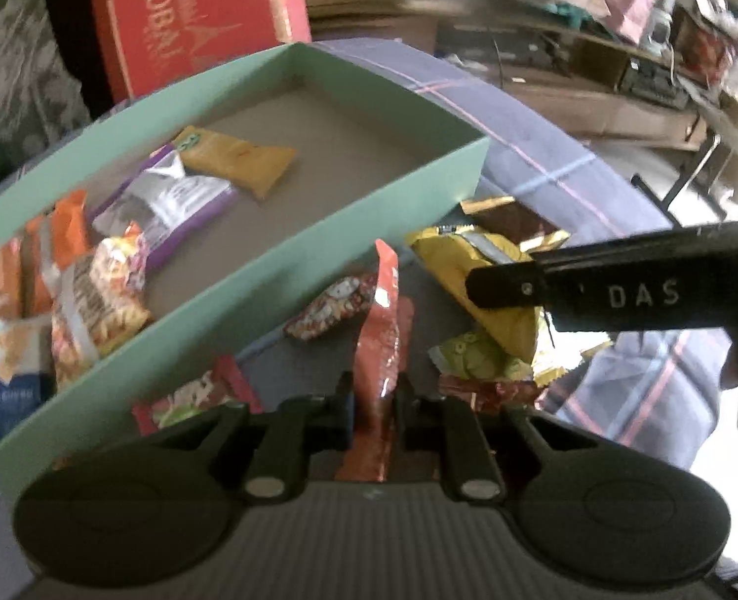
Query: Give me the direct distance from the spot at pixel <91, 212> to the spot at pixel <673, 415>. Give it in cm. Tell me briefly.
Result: From the spot at pixel <91, 212> to the spot at pixel <673, 415> it is 45.6 centimetres.
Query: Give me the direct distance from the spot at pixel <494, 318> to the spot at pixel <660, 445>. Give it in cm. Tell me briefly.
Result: From the spot at pixel <494, 318> to the spot at pixel <660, 445> it is 14.4 centimetres.
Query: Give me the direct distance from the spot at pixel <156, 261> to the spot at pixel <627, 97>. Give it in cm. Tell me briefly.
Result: From the spot at pixel <156, 261> to the spot at pixel <627, 97> it is 134.6 centimetres.
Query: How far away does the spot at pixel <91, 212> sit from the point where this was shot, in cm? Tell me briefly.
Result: The spot at pixel <91, 212> has a depth from the camera of 23.5 centimetres.
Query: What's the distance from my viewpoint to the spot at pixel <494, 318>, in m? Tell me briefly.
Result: Relative to the camera, the spot at pixel <494, 318> sits at a depth of 0.163 metres.
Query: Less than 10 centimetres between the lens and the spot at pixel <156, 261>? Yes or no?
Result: No.
